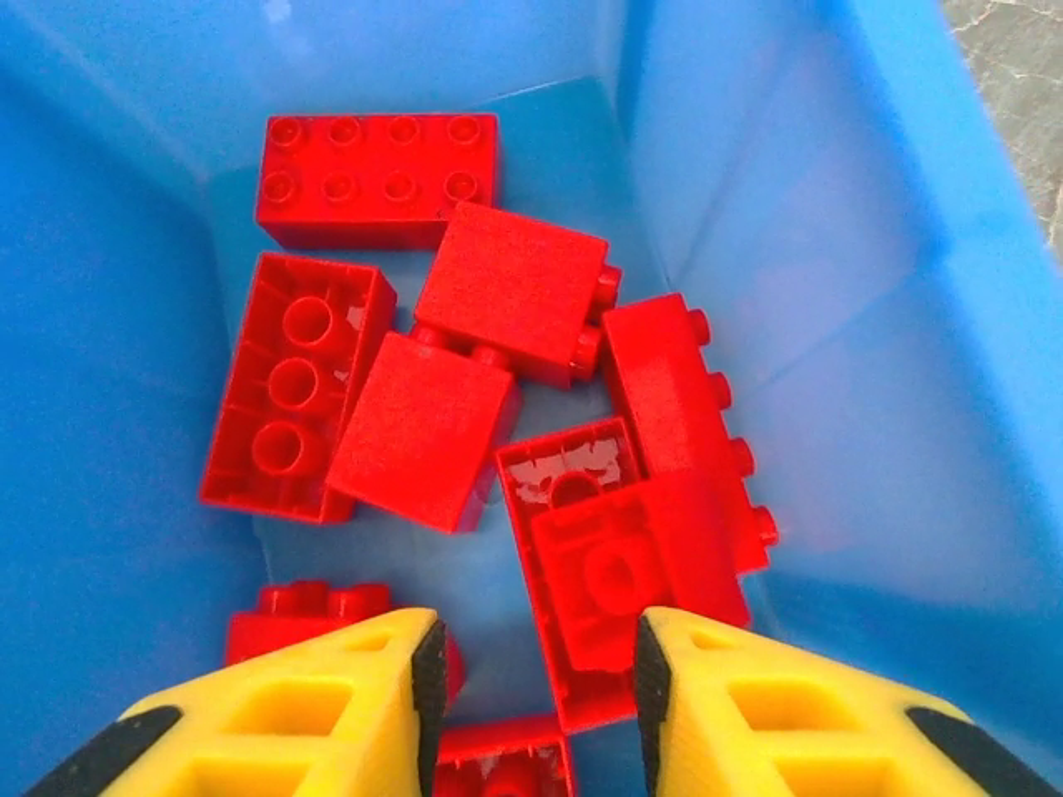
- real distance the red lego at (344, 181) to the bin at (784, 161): 115 millimeters
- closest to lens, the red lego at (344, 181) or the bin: The bin
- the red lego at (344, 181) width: 35 millimeters
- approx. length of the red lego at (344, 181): 63 millimeters
